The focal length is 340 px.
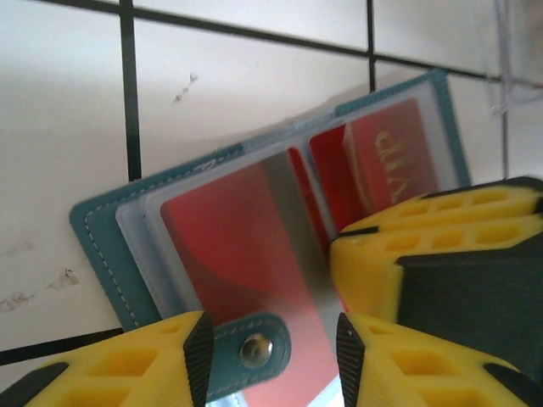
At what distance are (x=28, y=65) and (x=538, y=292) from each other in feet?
0.457

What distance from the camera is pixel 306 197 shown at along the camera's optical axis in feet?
0.396

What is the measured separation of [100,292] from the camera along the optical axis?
101mm

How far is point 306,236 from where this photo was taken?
0.394 ft

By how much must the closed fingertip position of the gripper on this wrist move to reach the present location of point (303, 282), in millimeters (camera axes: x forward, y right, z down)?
(25, 10, -7)

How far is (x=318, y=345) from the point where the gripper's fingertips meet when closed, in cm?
3.9

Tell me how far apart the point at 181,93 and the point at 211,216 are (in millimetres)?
43

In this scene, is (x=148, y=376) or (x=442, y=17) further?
(x=442, y=17)

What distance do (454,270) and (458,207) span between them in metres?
0.043

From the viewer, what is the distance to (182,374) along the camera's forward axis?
7.1 centimetres

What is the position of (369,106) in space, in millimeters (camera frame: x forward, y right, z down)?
(136, 40, -40)

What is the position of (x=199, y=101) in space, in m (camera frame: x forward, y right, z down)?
(0.114, -0.024, -0.035)

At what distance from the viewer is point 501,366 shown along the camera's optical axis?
62 millimetres

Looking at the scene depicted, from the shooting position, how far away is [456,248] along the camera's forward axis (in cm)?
8.7

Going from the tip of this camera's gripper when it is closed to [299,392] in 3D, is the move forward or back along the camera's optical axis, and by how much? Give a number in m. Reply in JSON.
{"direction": "forward", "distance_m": 0.029}

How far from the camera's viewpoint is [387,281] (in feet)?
0.296

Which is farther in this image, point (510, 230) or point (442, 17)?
point (442, 17)

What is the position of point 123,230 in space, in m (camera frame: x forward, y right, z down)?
(0.094, -0.041, 0.007)

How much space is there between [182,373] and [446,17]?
7.73 inches

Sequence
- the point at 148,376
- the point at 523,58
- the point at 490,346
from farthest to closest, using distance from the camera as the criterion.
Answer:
the point at 523,58 → the point at 490,346 → the point at 148,376

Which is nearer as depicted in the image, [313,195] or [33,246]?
[33,246]

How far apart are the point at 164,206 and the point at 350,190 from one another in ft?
0.233

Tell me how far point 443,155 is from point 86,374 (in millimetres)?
152

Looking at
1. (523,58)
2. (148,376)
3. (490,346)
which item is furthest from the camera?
(523,58)

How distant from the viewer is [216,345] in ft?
0.316

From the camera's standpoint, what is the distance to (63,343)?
3.81 inches

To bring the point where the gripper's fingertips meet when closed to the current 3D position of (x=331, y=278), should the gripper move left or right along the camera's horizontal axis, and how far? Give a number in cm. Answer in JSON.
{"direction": "right", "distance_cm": 2.2}
